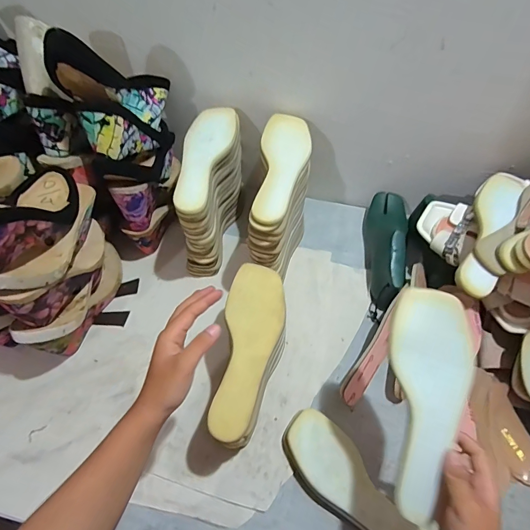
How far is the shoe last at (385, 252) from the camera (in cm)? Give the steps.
Opposite edges: (382, 191), (382, 313)
Actual size ≈ 23.5 cm
Apparent size = 313 - 191 = 122 px
Focal length ≈ 370 px
Distance from the camera = focal length · actual size / apparent size = 370 · 23.5 / 122 = 71.3 cm
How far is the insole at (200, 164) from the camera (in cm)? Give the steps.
Opposite edges: (232, 108), (176, 208)
Actual size ≈ 19.1 cm
Apparent size = √((232 - 176)² + (208 - 108)²) = 115 px
Distance from the camera = focal length · actual size / apparent size = 370 · 19.1 / 115 = 61.5 cm
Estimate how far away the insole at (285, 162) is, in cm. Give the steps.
Opposite edges: (289, 114), (274, 225)
Actual size ≈ 18.0 cm
Apparent size = √((289 - 274)² + (225 - 114)²) = 112 px
Distance from the camera = focal length · actual size / apparent size = 370 · 18.0 / 112 = 59.5 cm
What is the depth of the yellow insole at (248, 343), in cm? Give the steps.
Opposite edges: (264, 266), (235, 449)
Actual size ≈ 25.1 cm
Apparent size = √((264 - 235)² + (449 - 266)²) = 185 px
Distance from the camera = focal length · actual size / apparent size = 370 · 25.1 / 185 = 50.2 cm
